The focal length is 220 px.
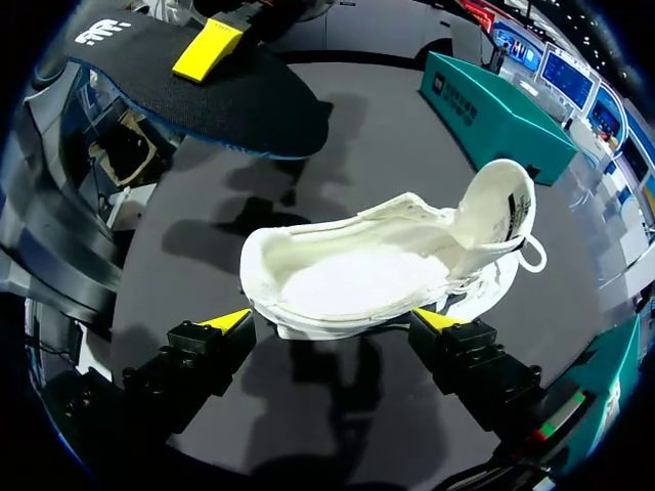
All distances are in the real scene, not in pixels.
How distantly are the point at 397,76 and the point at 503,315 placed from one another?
29.36 inches

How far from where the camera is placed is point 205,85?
0.264 ft

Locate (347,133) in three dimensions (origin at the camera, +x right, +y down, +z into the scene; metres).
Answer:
(0.028, -0.186, 0.366)

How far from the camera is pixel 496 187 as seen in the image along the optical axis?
0.102 m

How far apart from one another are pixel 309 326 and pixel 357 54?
2571mm

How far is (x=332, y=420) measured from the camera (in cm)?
15.4

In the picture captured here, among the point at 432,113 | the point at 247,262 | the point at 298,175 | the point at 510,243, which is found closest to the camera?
the point at 510,243

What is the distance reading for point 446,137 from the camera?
376 mm

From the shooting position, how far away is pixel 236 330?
84mm

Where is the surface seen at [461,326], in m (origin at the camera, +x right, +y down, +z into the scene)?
(0.053, 0.038, 0.073)

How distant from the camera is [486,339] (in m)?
0.061

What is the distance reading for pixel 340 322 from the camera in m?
0.131

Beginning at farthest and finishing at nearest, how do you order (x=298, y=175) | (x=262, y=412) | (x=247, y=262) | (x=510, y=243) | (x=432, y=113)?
(x=432, y=113) > (x=298, y=175) > (x=262, y=412) > (x=247, y=262) > (x=510, y=243)

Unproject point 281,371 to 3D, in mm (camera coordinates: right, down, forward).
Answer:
(-50, 136, 181)

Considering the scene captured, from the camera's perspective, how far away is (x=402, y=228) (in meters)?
0.160

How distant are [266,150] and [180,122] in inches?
1.96

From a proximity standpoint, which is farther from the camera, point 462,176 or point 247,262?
point 462,176

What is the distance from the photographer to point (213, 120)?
3.32 inches

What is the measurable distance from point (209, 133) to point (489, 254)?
0.495 ft

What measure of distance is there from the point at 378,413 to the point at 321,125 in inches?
10.32

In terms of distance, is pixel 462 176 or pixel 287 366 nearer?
pixel 287 366

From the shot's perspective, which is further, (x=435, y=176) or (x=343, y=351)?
(x=435, y=176)

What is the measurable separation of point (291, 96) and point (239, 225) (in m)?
0.189
